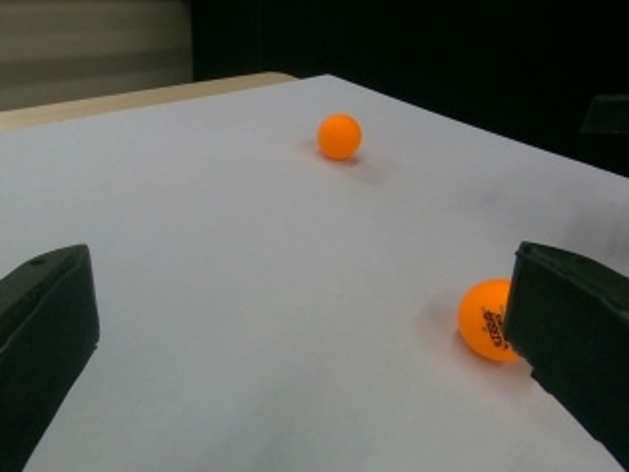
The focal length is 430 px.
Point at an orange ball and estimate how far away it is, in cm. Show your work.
Location: (484, 299)
Opposite edges: (482, 282), (490, 359)
Apparent size = sqrt((490 - 482)^2 + (359 - 282)^2) = 77 px
Physical size ≈ 3.7 cm
Depth = focal length * physical size / apparent size = 430 * 3.7 / 77 = 20.7 cm
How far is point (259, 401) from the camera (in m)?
0.18
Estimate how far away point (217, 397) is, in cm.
18.5
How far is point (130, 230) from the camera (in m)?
0.28
